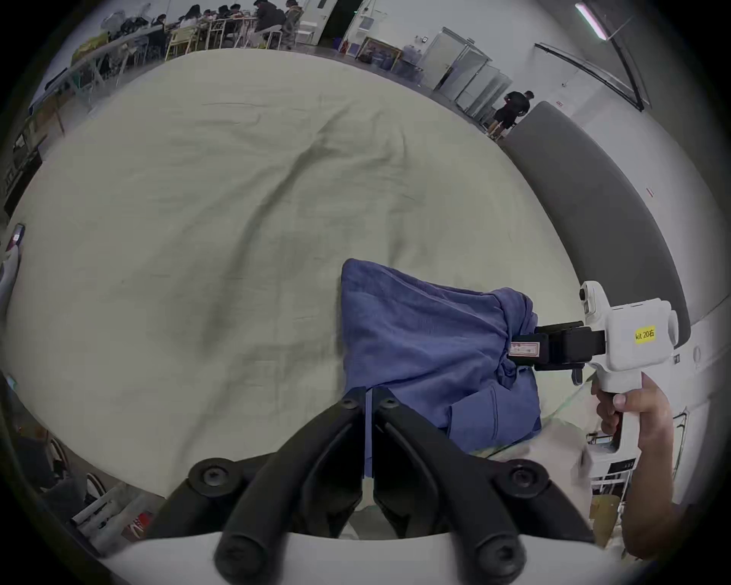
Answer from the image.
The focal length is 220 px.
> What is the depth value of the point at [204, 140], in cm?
About 19.6 centimeters.
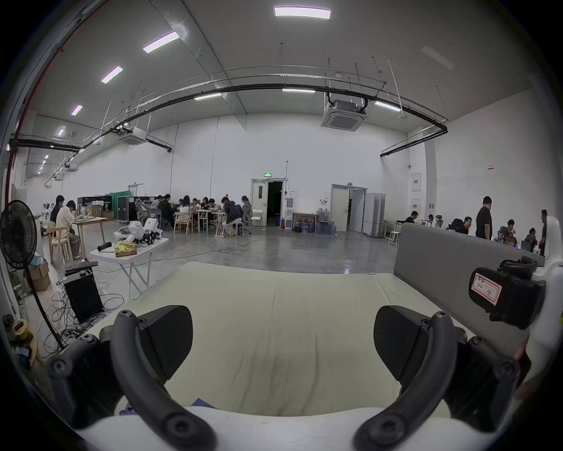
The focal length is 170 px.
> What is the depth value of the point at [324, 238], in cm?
About 549.9 centimeters.
